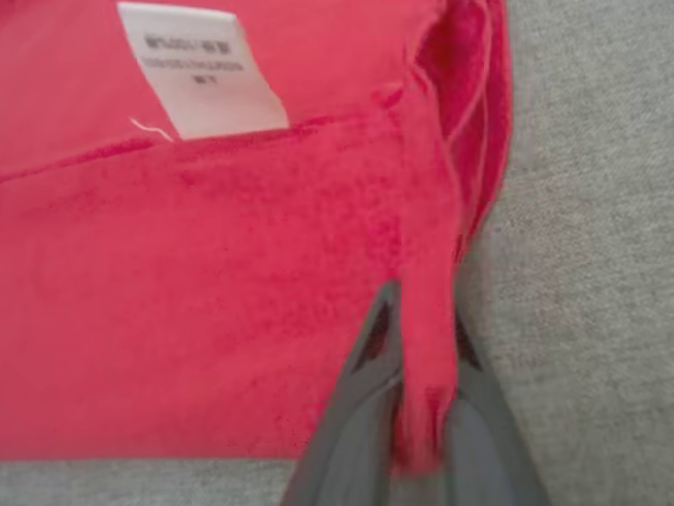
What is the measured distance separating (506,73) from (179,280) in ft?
0.29

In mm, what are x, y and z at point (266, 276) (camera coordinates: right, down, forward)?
(-14, 5, 112)

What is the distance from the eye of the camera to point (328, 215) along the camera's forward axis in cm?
11.2

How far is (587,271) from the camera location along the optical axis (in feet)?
0.29

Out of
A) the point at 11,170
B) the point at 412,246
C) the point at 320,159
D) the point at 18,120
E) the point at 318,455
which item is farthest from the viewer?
the point at 18,120

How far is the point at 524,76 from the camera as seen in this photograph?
115mm

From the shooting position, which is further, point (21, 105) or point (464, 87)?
point (21, 105)

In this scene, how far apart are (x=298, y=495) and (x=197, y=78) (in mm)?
86

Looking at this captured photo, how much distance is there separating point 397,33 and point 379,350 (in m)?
0.09

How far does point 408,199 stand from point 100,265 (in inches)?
2.99

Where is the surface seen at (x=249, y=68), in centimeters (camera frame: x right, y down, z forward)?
(-1.8, -3.8, 10.8)

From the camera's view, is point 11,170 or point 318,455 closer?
point 318,455

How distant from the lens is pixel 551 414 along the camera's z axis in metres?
0.08

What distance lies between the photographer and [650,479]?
0.229 ft

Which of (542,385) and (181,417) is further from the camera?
(181,417)

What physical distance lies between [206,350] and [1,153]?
0.11 meters

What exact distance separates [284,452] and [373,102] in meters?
0.08

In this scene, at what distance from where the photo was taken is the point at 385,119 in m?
0.12

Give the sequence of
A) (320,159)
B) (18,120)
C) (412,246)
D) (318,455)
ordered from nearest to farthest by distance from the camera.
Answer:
(318,455)
(412,246)
(320,159)
(18,120)

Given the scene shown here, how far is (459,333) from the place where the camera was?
0.08 meters

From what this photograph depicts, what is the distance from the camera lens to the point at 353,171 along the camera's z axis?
0.374ft

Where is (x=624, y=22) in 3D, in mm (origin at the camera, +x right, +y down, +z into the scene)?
(70, -57, 113)

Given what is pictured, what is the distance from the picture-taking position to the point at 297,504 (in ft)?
0.21
